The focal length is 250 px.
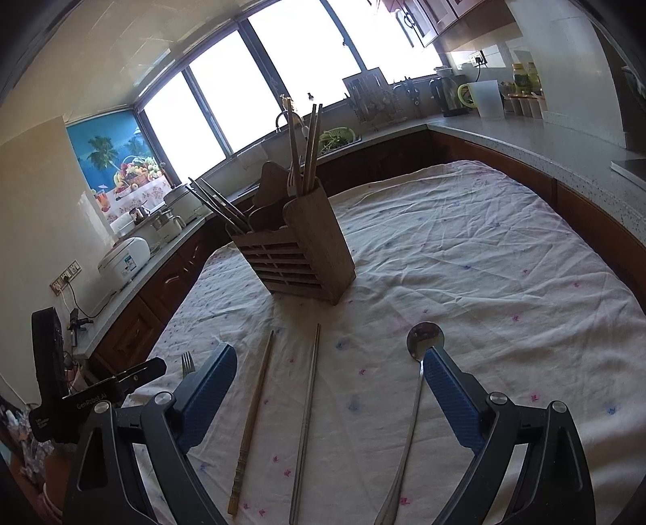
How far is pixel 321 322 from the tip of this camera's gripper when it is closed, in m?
0.169

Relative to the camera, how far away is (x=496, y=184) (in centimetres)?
36.0

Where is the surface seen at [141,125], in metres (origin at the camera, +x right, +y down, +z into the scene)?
(-1.865, -1.510, 1.592)

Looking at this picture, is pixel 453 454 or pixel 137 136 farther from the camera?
pixel 137 136

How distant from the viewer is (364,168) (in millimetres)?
1183

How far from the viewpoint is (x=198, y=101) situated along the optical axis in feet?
5.153

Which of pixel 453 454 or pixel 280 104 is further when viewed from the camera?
pixel 280 104

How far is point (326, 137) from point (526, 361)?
156.6 centimetres

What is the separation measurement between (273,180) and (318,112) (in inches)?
4.68

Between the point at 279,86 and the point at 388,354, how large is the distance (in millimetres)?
2057

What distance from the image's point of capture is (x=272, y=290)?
39.7cm

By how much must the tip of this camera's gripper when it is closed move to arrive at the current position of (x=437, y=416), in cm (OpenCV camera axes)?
(8.1, 6.8, 2.5)

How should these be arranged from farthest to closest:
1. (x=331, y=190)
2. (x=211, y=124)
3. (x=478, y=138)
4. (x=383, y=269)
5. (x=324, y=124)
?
1. (x=211, y=124)
2. (x=324, y=124)
3. (x=331, y=190)
4. (x=478, y=138)
5. (x=383, y=269)

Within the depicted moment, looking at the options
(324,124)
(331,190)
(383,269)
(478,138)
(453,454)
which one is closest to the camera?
(453,454)

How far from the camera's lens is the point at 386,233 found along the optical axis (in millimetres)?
397

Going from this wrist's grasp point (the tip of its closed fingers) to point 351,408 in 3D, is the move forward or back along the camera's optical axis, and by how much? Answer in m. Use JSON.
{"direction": "forward", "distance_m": 0.063}

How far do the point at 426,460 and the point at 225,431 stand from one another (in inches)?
7.98

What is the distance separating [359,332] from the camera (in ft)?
0.850

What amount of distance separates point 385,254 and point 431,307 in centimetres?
12.9

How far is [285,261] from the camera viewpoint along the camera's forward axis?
1.010 feet

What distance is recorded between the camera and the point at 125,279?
1.044 m

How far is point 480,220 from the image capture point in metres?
0.312

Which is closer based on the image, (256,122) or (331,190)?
(331,190)

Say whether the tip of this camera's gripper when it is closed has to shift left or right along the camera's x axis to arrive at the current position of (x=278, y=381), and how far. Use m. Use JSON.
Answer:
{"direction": "left", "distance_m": 0.055}

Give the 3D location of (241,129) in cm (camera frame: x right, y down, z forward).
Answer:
(-73.8, -126.1, 176.0)

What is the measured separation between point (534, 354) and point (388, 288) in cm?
18.4

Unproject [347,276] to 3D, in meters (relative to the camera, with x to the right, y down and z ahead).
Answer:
(0.026, -0.001, 0.330)
